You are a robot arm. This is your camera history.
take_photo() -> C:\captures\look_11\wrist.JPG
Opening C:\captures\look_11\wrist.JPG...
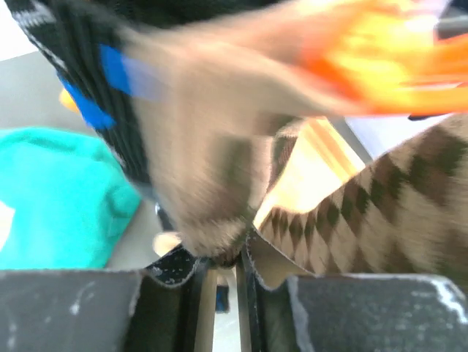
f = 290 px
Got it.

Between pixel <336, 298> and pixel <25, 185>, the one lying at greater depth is pixel <25, 185>.
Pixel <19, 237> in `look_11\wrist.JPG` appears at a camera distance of 265 mm.
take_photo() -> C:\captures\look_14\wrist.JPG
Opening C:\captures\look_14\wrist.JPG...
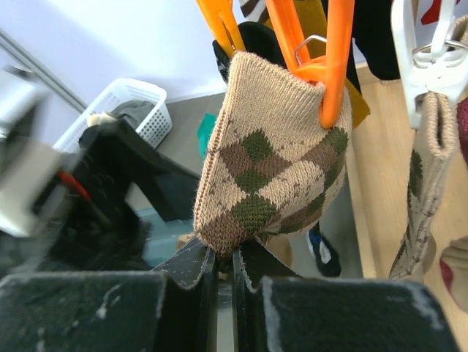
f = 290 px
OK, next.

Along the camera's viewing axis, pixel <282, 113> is 102 mm out.
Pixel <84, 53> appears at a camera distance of 791 mm.
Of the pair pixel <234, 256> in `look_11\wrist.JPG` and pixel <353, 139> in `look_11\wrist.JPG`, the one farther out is pixel <353, 139> in `look_11\wrist.JPG`.
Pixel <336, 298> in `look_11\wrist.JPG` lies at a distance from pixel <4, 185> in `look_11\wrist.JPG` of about 332 mm.
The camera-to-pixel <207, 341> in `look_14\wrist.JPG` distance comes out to 64 mm.
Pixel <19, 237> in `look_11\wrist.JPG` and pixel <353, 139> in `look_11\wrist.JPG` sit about 482 mm from each other.
